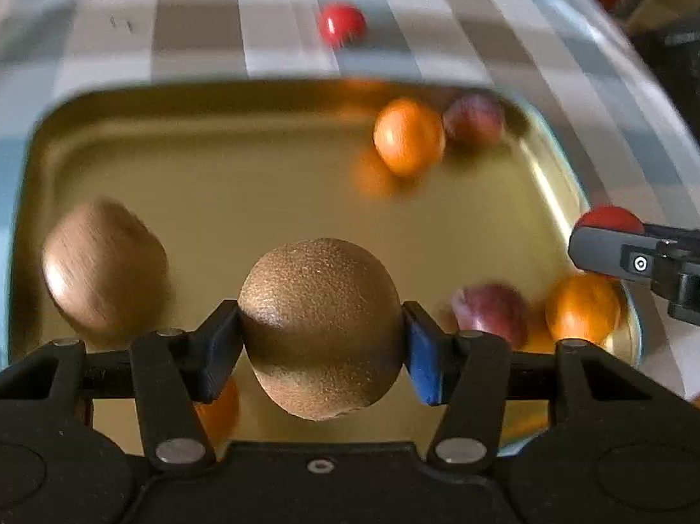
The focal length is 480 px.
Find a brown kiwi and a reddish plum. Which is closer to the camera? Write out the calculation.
Brown kiwi: pixel (322, 326), depth: about 12.0 cm
Reddish plum: pixel (475, 120), depth: about 28.1 cm
Compare the depths: 12.0 < 28.1
Answer: brown kiwi
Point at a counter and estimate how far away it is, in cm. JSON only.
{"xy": [0, 53], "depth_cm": 26.8}
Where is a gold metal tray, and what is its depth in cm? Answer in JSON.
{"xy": [204, 161], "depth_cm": 25.1}
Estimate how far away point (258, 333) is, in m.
0.126
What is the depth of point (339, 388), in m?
0.120
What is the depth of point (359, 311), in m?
0.124
